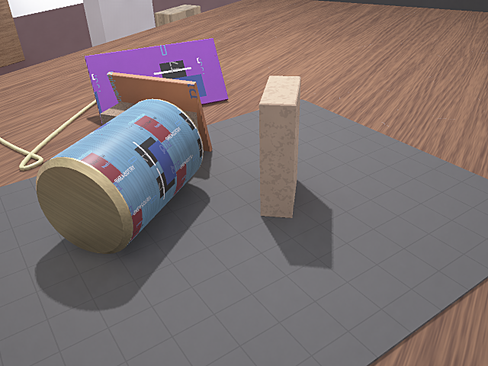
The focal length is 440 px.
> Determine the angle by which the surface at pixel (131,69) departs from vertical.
32°
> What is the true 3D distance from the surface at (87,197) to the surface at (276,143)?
127 mm
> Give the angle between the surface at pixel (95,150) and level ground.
12°
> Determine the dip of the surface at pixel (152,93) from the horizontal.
75°
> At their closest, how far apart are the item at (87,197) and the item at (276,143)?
51 mm
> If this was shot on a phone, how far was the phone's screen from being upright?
32°
